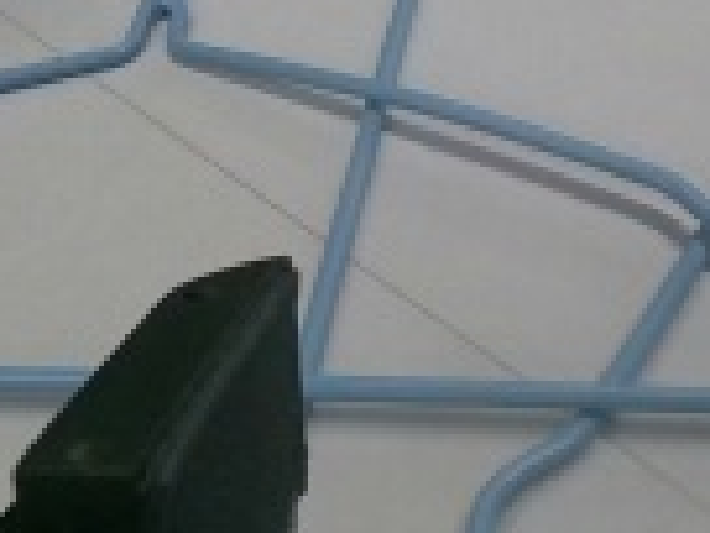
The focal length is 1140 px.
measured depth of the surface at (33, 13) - 297 mm
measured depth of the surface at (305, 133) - 250 mm
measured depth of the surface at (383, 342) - 209 mm
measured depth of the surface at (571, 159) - 231 mm
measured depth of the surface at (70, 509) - 72 mm
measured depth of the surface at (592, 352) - 199 mm
